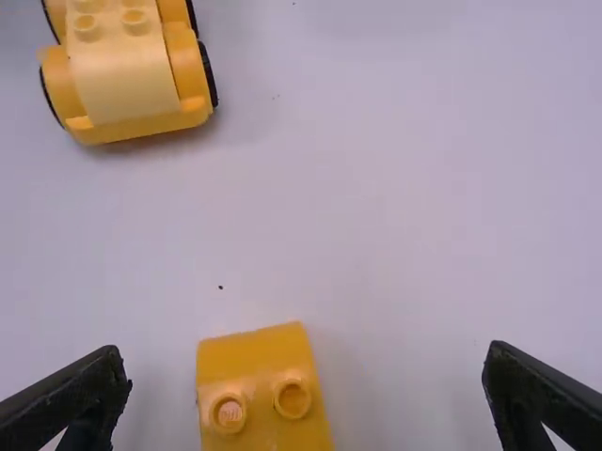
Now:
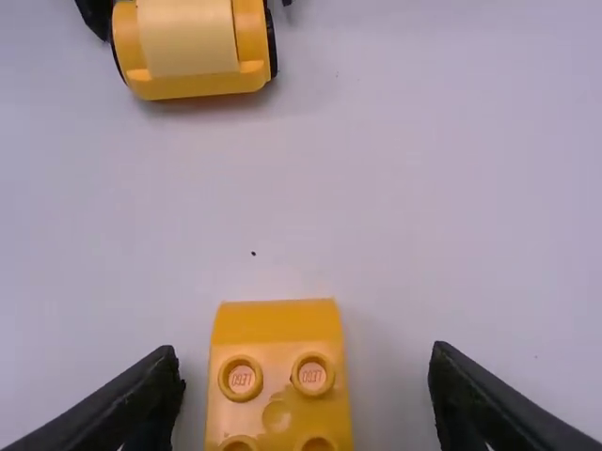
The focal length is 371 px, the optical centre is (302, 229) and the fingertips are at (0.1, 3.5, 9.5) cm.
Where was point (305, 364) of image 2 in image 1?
[285, 391]
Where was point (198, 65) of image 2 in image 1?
[138, 107]
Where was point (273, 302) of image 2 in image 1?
[247, 334]
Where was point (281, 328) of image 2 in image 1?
[259, 360]
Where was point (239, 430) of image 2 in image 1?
out of view
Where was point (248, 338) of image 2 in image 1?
[231, 374]
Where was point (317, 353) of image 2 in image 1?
[294, 379]
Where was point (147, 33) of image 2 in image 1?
[82, 82]
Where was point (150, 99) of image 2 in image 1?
[92, 143]
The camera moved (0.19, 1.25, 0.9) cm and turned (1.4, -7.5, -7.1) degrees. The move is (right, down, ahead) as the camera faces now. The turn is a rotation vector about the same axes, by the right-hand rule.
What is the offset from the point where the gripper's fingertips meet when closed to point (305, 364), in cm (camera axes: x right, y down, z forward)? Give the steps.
Same point in image 1: (285, 391)
Lens distortion: small
With the camera's turn undone = (285, 391) rotated by (-1.4, 7.5, 7.1) degrees = (313, 401)
Shift in y = 401 - 364 = 37 px
Pixels from centre = 401 - 229 = 172 px
Depth = (focal length * move down - pixels from centre * move ahead) / shift = (371 * 1.25 - 172 * 0.9) / 37 = (463.75 - 154.8) / 37 = 308.95 / 37 = 8.3 cm
Right of the camera = (x - centre x) * depth / focal length = (305 - 302) * 8.3 / 371 = 0.1 cm
Down from the camera = (y - centre y) * depth / focal length = (364 - 229) * 8.3 / 371 = 3.0 cm
Offset = (right, down, depth) - fingertips = (0.1, 3.0, 8.3) - (0.1, 3.5, 9.5) = (0.0, -0.5, -1.2) cm
Between the fingers? yes
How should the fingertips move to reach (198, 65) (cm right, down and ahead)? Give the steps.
Same point in image 1: (138, 107)
Lens distortion: small
With the camera's turn undone = (138, 107) rotated by (-1.4, 7.5, 7.1) degrees = (209, 107)
Shift in y = 107 - 65 = 42 px
Pixels from centre = 107 - 229 = -122 px
Depth = (focal length * move down - pixels from centre * move ahead) / shift = (371 * 1.25 - (-122) * 0.9) / 42 = (463.75 - (-109.8)) / 42 = 573.55 / 42 = 13.7 cm
Right of the camera ~ -3.9 cm
Down from the camera ~ -6.2 cm
Offset = (right, down, depth) - fingertips = (-3.9, -6.2, 13.7) - (0.1, 3.5, 9.5) = (-4.0, -9.7, 4.2) cm
Between the fingers? no
